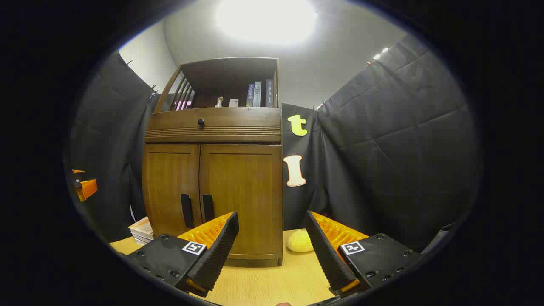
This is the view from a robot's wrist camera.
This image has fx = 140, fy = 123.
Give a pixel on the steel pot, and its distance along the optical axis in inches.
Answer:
No steel pot in view, so I can't say.
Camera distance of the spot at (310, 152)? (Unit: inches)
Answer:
52.8 inches
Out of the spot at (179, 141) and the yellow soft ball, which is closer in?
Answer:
the spot at (179, 141)
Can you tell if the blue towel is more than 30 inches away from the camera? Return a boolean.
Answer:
I don't see a blue towel.
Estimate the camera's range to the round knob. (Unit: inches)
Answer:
16.0 inches
